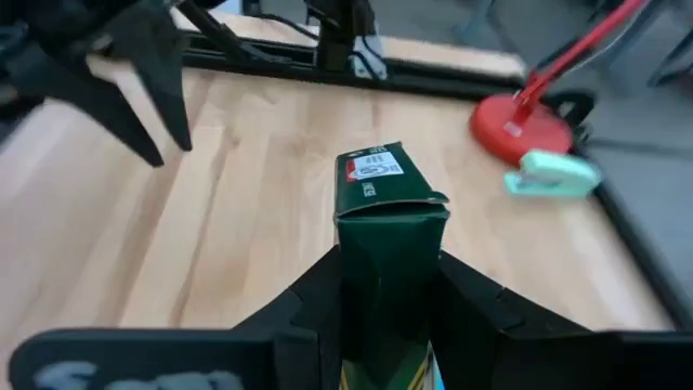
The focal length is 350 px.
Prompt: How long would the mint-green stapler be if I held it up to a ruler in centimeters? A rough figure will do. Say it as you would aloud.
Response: twelve centimetres

